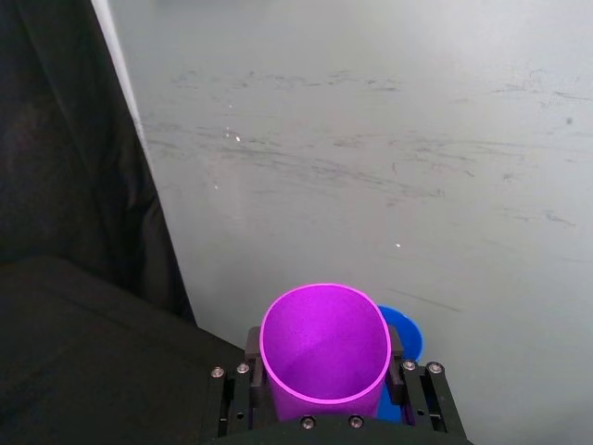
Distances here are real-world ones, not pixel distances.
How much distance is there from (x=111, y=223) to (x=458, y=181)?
72.3 centimetres

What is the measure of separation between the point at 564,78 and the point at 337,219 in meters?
0.35

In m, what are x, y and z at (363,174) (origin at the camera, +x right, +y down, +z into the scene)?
(0.104, -0.074, 0.559)

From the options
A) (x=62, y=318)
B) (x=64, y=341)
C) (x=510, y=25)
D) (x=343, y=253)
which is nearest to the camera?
(x=510, y=25)

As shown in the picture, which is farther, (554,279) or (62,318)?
(62,318)

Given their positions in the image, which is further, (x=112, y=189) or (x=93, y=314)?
(x=112, y=189)

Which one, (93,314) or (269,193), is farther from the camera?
(269,193)

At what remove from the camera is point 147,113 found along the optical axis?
31.98 inches

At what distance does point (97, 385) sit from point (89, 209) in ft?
1.52

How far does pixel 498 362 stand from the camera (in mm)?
562

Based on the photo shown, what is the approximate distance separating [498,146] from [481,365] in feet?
1.17

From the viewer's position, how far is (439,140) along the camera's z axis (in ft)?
1.55

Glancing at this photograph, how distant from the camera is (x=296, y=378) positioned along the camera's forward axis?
6.83 inches

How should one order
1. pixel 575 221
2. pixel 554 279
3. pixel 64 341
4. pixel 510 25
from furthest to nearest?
pixel 64 341 > pixel 554 279 > pixel 575 221 > pixel 510 25

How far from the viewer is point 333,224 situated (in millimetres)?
637

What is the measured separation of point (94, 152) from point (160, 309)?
0.41 meters

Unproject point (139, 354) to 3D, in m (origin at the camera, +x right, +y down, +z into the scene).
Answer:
(-0.200, 0.168, 0.464)

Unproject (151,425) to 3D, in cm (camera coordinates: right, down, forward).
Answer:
(-15.0, 21.1, 37.7)

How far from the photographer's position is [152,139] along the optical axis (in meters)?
0.84

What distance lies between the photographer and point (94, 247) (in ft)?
2.64

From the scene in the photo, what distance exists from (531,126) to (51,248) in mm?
843

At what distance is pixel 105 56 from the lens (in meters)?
0.74

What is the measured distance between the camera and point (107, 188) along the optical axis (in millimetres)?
802
